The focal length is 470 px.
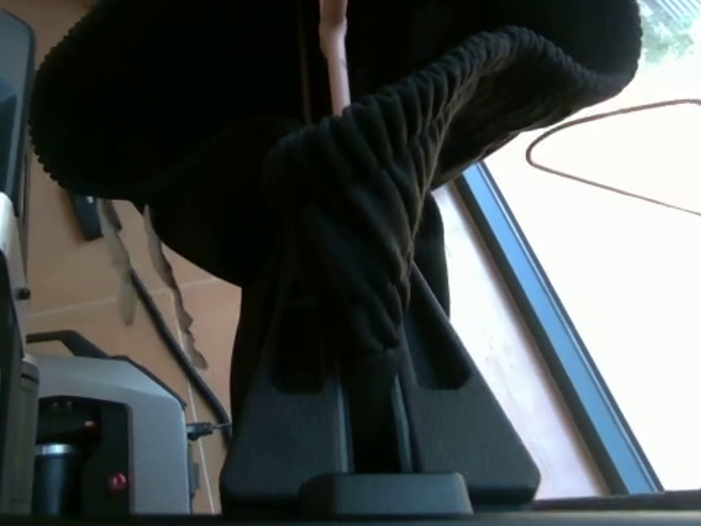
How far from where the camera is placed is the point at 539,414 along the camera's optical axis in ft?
4.170

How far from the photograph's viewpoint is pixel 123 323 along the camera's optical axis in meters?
1.178

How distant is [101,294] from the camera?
1.196m

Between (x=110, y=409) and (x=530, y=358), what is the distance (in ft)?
3.514

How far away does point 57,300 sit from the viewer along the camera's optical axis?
115.9 centimetres

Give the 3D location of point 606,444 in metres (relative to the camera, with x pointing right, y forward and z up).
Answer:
(0.654, 1.251, -0.467)

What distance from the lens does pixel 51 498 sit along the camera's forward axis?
0.780 m

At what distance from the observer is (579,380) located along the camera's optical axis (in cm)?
132.1

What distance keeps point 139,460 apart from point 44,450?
171 mm

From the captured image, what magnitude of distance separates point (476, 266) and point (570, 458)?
558mm

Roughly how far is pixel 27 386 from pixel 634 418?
57.38 inches

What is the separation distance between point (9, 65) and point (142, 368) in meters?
0.695

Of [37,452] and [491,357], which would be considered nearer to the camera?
[37,452]

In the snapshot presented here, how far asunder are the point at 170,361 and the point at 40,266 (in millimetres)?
440

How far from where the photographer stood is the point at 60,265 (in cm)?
120.0

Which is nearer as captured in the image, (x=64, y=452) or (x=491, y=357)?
(x=64, y=452)

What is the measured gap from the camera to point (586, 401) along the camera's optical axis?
4.262 feet

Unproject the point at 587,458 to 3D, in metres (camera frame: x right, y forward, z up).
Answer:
(0.607, 1.253, -0.502)

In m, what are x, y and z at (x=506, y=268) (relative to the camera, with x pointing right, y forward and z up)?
(0.462, 1.452, -0.015)

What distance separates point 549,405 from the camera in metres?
1.291
